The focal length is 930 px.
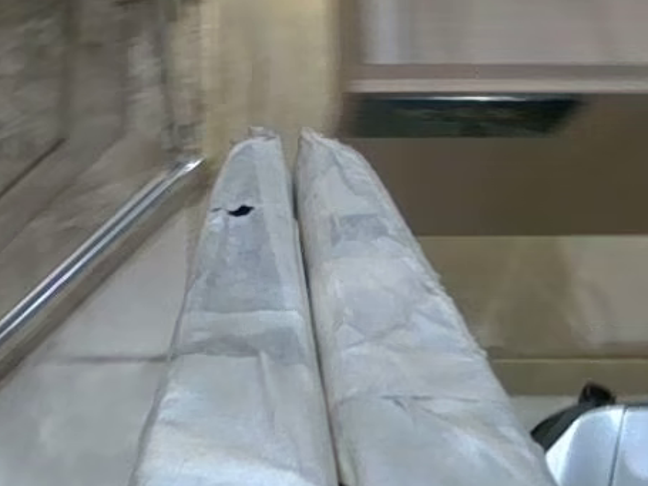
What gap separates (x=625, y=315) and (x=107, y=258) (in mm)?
439

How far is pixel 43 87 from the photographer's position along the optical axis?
789 millimetres

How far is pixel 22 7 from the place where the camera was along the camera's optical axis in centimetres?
80.6

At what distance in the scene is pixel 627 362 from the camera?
31.97 inches

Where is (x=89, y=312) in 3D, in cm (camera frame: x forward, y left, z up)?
(75.7, 19.8, -5.8)

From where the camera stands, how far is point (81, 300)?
75.4cm

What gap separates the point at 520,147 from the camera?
44.3cm

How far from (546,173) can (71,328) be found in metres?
0.434

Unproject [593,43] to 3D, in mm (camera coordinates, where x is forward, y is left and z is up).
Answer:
(613, -169, 129)

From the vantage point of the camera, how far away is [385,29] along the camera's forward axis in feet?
1.546

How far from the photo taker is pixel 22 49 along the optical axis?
79.6cm

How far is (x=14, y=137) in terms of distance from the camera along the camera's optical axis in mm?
773

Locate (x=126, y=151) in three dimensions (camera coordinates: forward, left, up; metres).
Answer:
(0.774, 0.171, 0.078)

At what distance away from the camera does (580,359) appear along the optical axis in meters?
0.807
